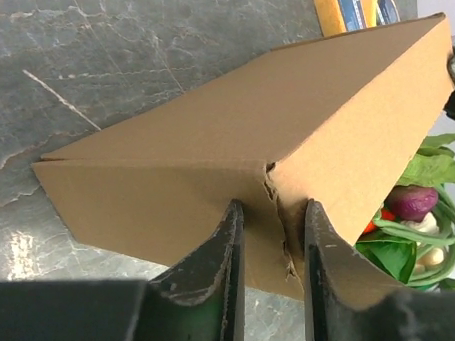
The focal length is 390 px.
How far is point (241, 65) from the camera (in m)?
0.389
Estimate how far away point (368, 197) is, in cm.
19.2
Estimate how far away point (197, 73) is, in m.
0.343
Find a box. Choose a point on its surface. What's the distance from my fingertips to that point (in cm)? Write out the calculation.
Where the fingertips would meet: at (276, 212), depth ~ 14.9 cm
Box: at (323, 120), depth ~ 16.0 cm
Forward = object depth - fingertip depth = 16.0 - 14.9 = 1.1 cm
Right of the fingertips ~ 1.9 cm
Down from the fingertips ~ -3.6 cm
Total distance = sqrt(forward**2 + right**2 + down**2) = sqrt(1.1**2 + 1.9**2 + (-3.6)**2) = 4.2 cm
